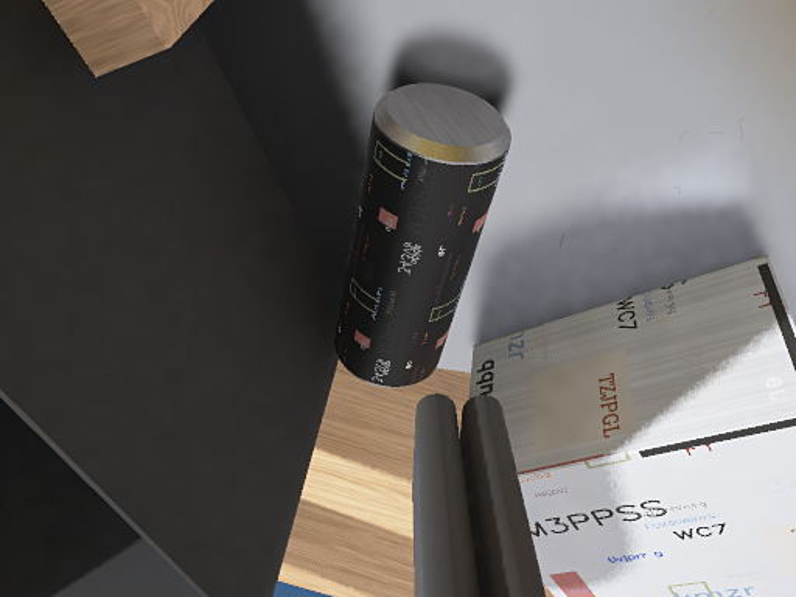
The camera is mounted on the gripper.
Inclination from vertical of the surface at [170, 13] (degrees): 0 deg
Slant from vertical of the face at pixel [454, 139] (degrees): 1 deg
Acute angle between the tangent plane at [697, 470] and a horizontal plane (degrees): 0 deg
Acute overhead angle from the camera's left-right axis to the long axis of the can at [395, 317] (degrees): 80 deg
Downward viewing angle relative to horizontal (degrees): 47 deg
